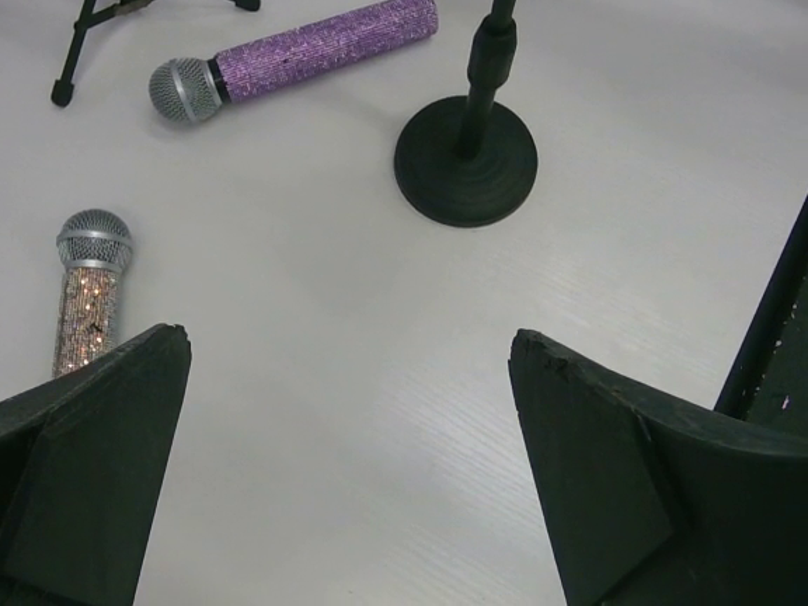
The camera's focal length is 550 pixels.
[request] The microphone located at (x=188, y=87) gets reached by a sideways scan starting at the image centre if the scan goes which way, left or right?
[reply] left
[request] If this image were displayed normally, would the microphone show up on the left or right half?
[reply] left
